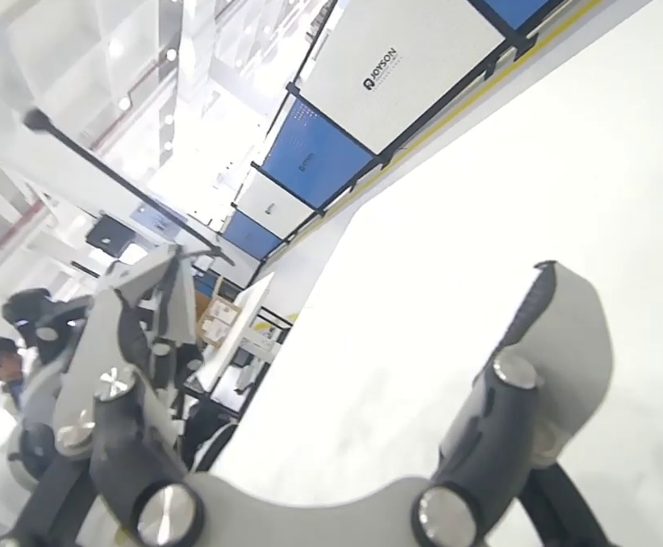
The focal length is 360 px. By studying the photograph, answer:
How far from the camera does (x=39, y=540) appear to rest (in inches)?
2.73

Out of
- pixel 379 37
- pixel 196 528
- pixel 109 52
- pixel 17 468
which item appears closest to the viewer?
pixel 196 528

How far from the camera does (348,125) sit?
274.5 cm

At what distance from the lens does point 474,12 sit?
1.768 m

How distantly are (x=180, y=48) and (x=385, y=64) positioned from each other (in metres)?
3.843

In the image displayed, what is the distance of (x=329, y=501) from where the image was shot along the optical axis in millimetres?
313

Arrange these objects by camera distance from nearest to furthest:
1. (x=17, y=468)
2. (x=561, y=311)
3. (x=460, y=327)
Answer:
1. (x=561, y=311)
2. (x=17, y=468)
3. (x=460, y=327)

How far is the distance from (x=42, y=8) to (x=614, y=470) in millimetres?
4655

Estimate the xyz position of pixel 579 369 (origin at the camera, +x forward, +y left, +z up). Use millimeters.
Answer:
(76, -53, -21)

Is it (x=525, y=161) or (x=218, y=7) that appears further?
(x=218, y=7)

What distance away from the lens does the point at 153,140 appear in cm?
505.9

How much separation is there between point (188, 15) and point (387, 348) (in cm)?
553.6

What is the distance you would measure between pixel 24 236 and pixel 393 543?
5676 mm

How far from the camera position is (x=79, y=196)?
12.407ft

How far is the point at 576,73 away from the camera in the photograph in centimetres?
35.0

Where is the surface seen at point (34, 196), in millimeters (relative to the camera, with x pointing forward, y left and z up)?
(4411, 3587, 940)

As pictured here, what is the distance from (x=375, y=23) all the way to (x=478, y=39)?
0.584 metres

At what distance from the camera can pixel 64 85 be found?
12.411 ft

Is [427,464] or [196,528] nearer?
[196,528]

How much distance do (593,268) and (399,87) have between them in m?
2.440

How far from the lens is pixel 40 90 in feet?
11.829

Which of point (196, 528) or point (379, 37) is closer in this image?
point (196, 528)

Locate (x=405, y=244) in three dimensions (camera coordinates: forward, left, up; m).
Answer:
(0.466, -0.097, 0.038)
